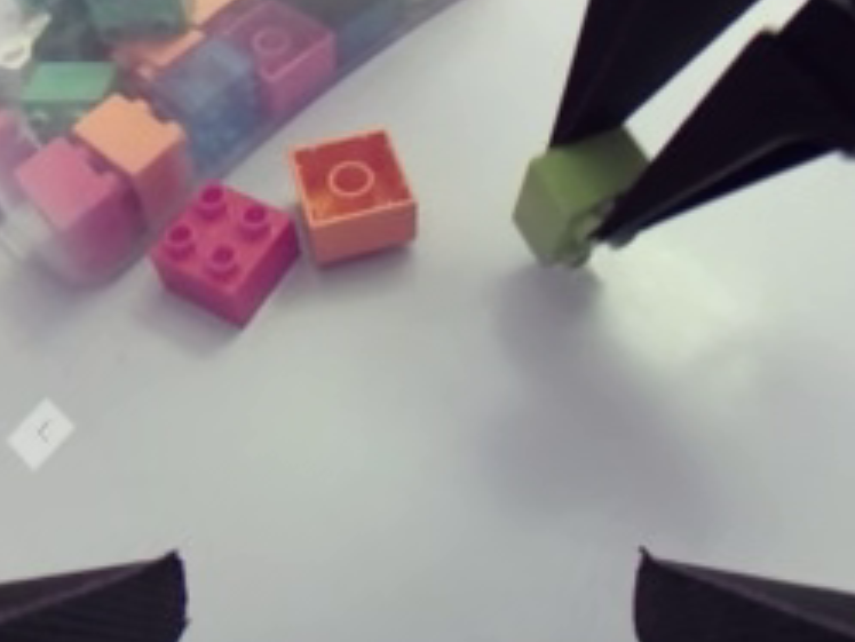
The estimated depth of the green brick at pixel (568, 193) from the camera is 191 mm.
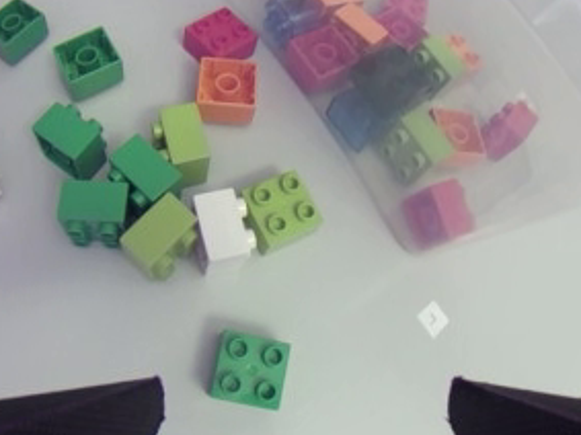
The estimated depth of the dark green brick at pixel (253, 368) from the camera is 205 mm.
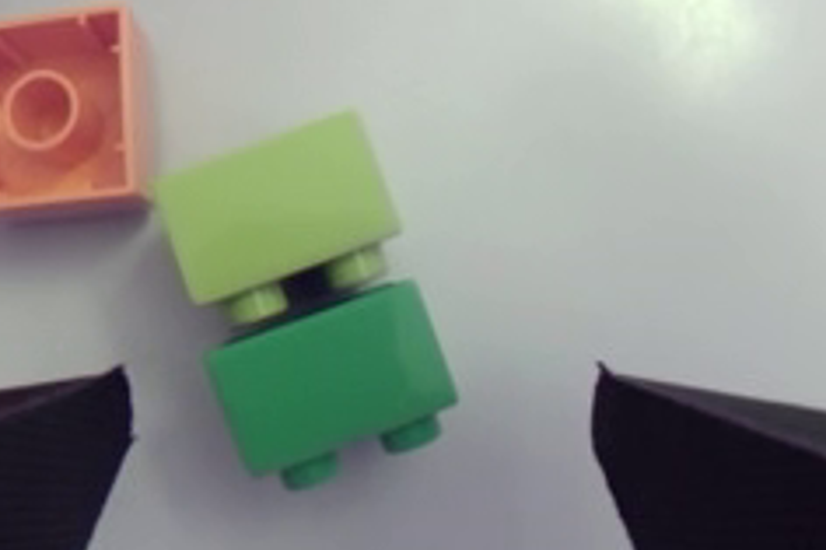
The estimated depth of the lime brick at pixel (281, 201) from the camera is 111 mm.
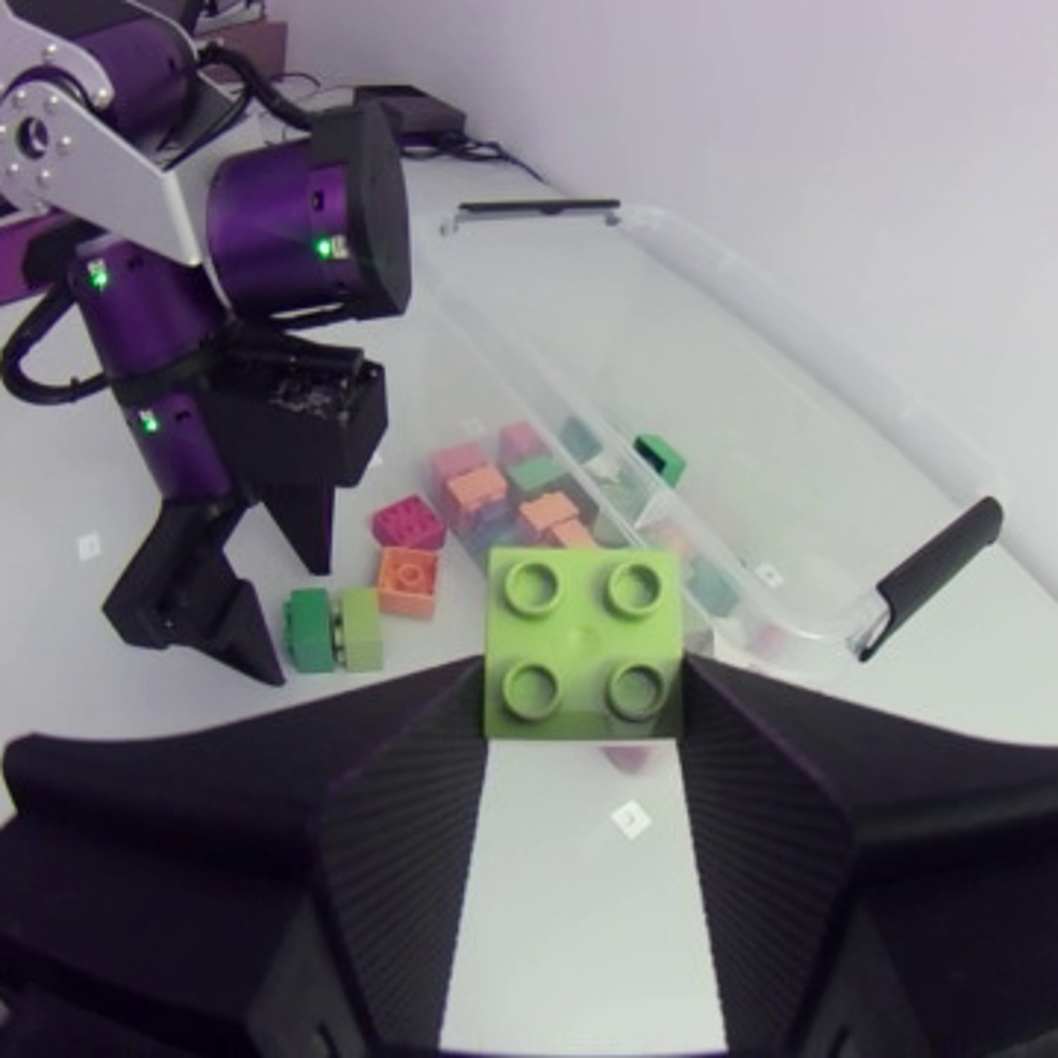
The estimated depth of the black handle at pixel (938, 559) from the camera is 212 mm.
